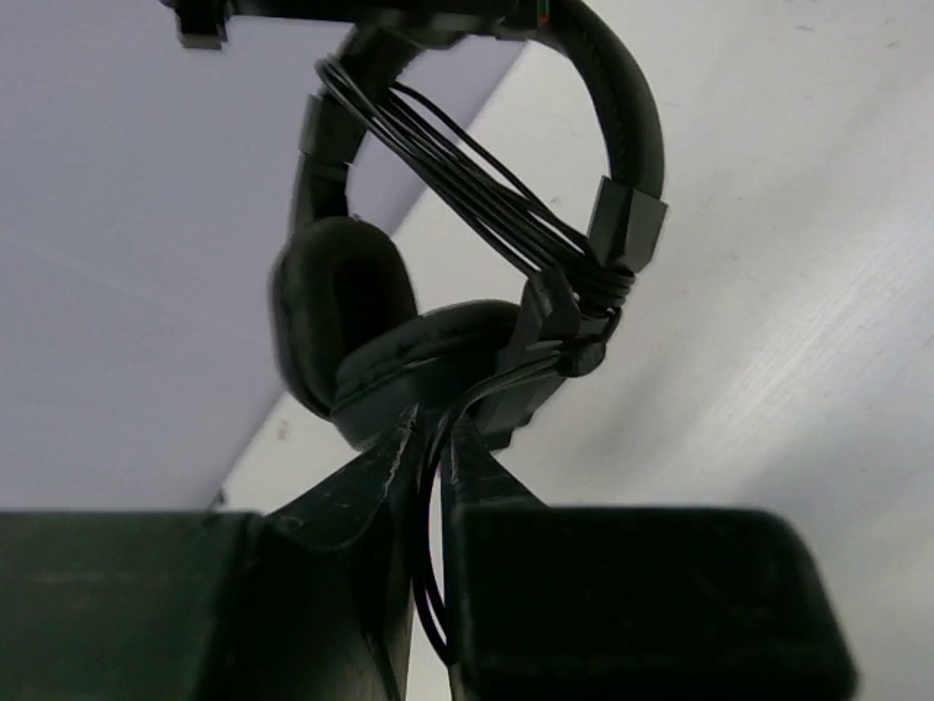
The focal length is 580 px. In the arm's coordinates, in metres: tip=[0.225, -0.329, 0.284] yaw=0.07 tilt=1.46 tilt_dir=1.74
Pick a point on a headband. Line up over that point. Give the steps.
Headband: at (620, 102)
Spot straight below the gripper: (766, 570)
Gap right in the image ≈ 0.060 m, after correcting for the viewing angle (in raw pixels, the point is left of the landing spot)
Gap up in the image ≈ 0.091 m
Image right, in the arm's axes = (cos(yaw), sin(yaw)) = (cos(0.07), sin(0.07)) = (0.998, 0.070)
Image up, in the arm's axes = (-sin(yaw), cos(yaw)) = (-0.070, 0.998)
Move = gap right * image right + gap up * image up = 0.060 * (0.998, 0.070) + 0.091 * (-0.070, 0.998) = (0.054, 0.095) m
New position = tip + move = (0.225, -0.329) + (0.054, 0.095) = (0.279, -0.234) m
Distance to move = sqrt(0.054^2 + 0.095^2) = 0.109 m
Already lined up (within 0.02 m)? 0.109 >= 0.02, so no
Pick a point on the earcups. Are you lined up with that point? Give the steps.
Earcups: at (343, 313)
Spot straight below the gripper: (766, 570)
Gap right in the image ≈ -0.069 m
Gap up in the image ≈ 0.074 m
Image right, in the arm's axes = (cos(yaw), sin(yaw)) = (cos(0.07), sin(0.07)) = (0.998, 0.070)
Image up, in the arm's axes = (-sin(yaw), cos(yaw)) = (-0.070, 0.998)
Move = gap right * image right + gap up * image up = -0.069 * (0.998, 0.070) + 0.074 * (-0.070, 0.998) = (-0.074, 0.069) m
New position = tip + move = (0.225, -0.329) + (-0.074, 0.069) = (0.151, -0.260) m
Distance to move = sqrt((-0.074)^2 + 0.069^2) = 0.101 m
Lined up (within 0.02 m)? 0.101 >= 0.02, so no
